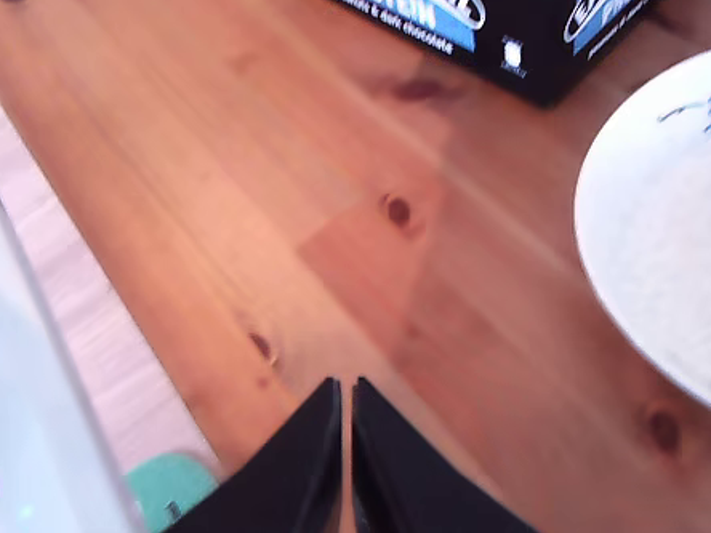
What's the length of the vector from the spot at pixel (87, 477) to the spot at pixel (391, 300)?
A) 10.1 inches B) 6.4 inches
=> B) 6.4 inches
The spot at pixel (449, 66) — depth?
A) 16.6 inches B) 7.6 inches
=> A) 16.6 inches
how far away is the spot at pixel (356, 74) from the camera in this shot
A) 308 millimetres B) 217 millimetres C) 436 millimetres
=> C) 436 millimetres
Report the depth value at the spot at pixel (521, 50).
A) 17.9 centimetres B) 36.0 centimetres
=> B) 36.0 centimetres
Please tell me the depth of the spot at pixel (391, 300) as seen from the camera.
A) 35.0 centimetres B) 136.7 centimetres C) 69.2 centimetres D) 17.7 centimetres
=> A) 35.0 centimetres
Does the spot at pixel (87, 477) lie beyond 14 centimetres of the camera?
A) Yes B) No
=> A) Yes
